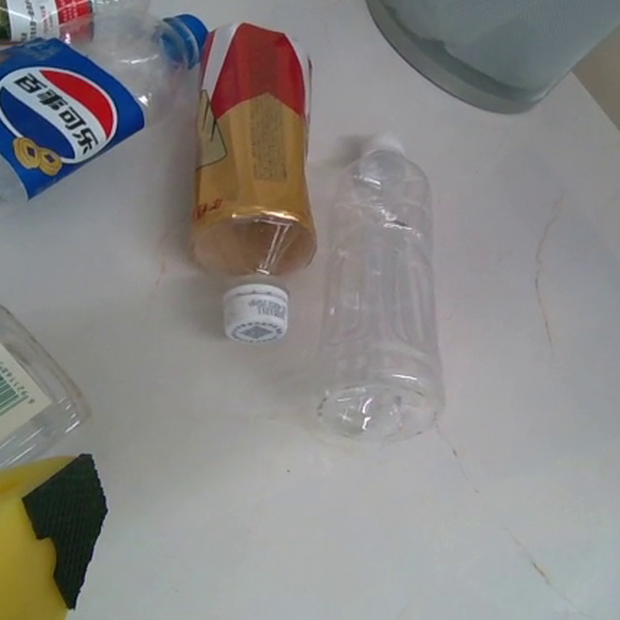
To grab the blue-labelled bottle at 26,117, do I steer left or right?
left
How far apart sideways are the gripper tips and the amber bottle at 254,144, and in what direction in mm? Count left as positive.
58
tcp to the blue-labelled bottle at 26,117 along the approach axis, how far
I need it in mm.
188
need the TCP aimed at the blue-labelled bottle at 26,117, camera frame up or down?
up
